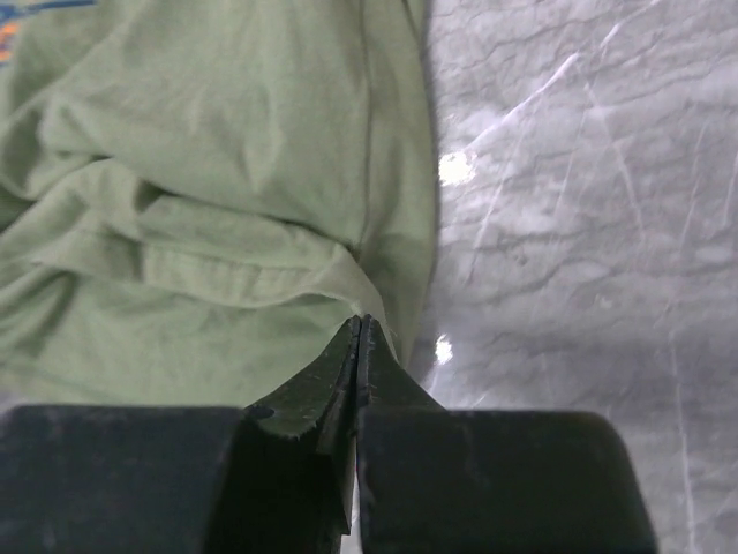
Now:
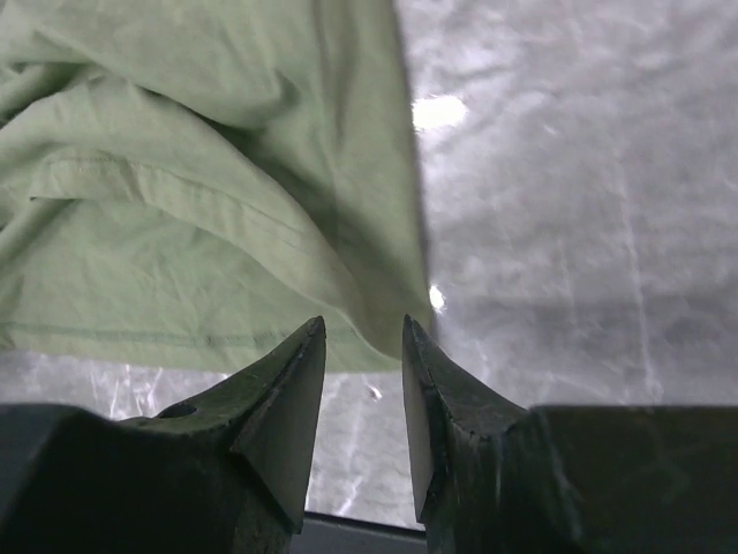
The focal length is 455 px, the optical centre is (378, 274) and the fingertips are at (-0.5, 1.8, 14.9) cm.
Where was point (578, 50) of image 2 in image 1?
[638, 231]
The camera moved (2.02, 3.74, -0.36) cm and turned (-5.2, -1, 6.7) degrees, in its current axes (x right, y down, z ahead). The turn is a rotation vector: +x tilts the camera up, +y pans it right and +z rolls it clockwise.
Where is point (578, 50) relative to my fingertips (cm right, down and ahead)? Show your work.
Match in image 1: (638, 231)
Lens distortion: small
Corrected for the turn = (638, 231) rotated by (5.2, 1, -6.7) degrees = (643, 157)
Parallax in y = 157 - 50 = 107 px
Pixels from centre = 157 - 274 = -117 px
Depth = (focal length * move down - pixels from centre * move ahead) / parallax = (455 * 3.74 - (-117) * (-0.36)) / 107 = (1701.7 - 42.12) / 107 = 1659.58 / 107 = 15.5 cm
Right of the camera = (x - centre x) * depth / focal length = (578 - 378) * 15.5 / 455 = 6.8 cm
Down from the camera = (y - centre y) * depth / focal length = (50 - 274) * 15.5 / 455 = -7.6 cm
From the fingertips = (right, down, depth) - fingertips = (6.8, -7.6, 15.5) - (-0.5, 1.8, 14.9) = (7.3, -9.4, 0.6) cm
Is that point where the fingertips would close? no
